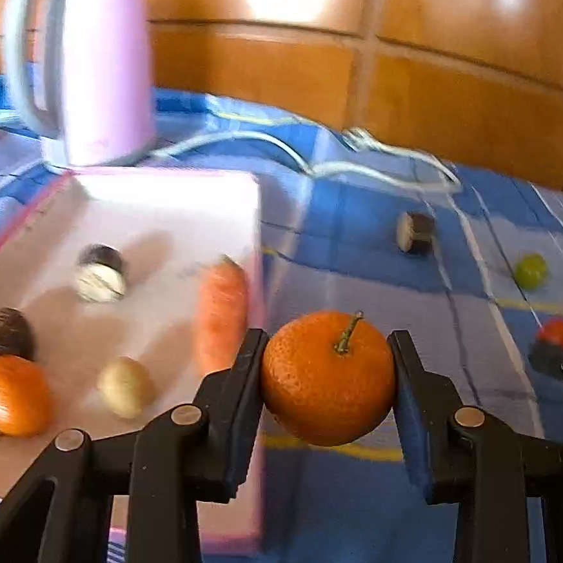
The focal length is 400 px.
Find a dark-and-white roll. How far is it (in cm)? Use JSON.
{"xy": [102, 273], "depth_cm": 21.1}
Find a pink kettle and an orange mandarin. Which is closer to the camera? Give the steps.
Pink kettle: pixel (96, 57), depth ≈ 32.0 cm
Orange mandarin: pixel (327, 376), depth ≈ 9.4 cm
Comparison: 9.4 < 32.0
Closer: orange mandarin
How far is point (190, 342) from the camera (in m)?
0.21
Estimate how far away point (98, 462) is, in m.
0.06
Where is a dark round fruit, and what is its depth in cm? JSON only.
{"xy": [4, 333], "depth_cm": 15.3}
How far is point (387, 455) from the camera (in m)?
0.17
